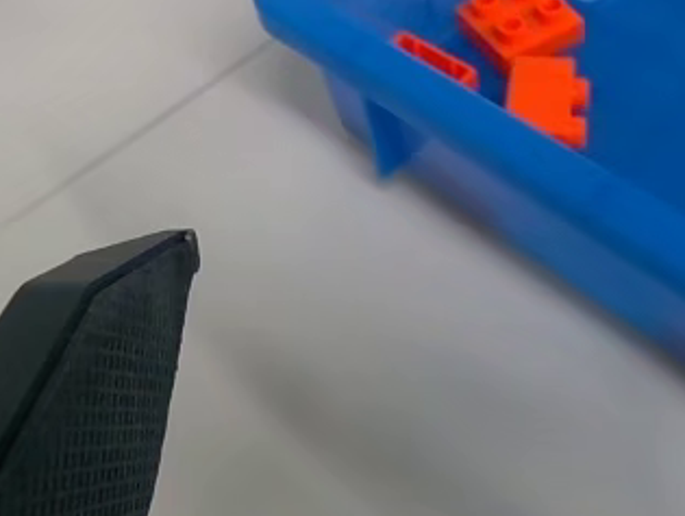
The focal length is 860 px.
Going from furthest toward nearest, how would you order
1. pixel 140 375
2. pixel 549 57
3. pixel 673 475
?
pixel 549 57
pixel 673 475
pixel 140 375

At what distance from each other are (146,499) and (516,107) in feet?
0.57

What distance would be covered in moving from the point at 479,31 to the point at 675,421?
133 millimetres

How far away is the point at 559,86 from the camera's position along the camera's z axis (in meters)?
0.24

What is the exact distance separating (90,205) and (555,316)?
14.4 cm

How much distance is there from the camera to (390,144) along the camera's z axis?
0.789 feet

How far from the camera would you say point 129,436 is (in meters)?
0.08

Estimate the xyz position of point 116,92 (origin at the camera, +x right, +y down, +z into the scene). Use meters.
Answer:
(-0.077, -0.057, 0.297)

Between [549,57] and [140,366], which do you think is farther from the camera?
[549,57]

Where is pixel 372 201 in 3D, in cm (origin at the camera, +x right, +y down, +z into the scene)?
(0.9, -1.6, 24.7)

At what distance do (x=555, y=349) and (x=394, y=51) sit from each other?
0.273 ft

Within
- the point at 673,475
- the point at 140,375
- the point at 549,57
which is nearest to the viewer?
the point at 140,375

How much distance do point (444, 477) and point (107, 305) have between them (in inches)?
5.27

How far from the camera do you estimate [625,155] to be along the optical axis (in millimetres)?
240

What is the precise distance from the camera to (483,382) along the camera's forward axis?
0.21m

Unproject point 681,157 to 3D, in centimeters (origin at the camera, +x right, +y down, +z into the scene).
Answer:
(9.7, -2.8, 23.6)

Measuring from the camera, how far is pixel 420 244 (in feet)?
0.77

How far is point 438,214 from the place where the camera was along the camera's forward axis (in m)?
0.24

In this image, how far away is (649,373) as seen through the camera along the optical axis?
203mm

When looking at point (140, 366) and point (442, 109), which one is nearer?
point (140, 366)

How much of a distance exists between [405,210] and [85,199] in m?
0.10

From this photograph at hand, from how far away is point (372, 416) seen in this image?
0.685 feet

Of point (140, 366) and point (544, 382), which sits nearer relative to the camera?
point (140, 366)
